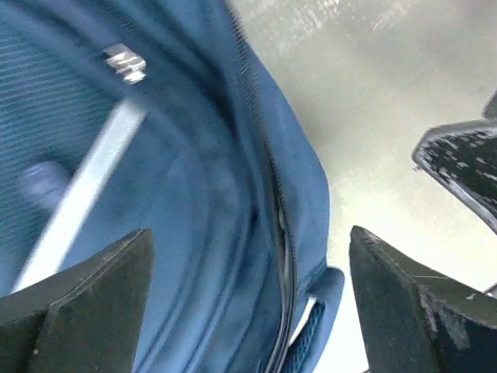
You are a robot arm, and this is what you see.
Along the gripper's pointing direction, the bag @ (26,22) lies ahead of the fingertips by 10 cm.
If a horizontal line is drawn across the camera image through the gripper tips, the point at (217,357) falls below it.
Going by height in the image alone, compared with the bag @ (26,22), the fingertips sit lower.
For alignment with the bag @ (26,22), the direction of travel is left.
